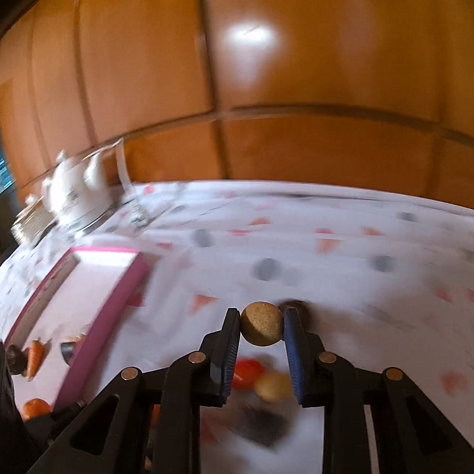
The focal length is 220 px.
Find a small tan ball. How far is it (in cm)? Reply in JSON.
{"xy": [261, 325], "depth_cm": 11.0}
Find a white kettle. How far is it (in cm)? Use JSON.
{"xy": [76, 193], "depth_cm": 33.0}
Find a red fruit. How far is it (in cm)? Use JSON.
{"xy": [248, 369], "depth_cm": 15.4}
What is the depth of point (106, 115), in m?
0.355
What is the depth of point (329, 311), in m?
0.210
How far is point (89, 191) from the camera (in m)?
0.352
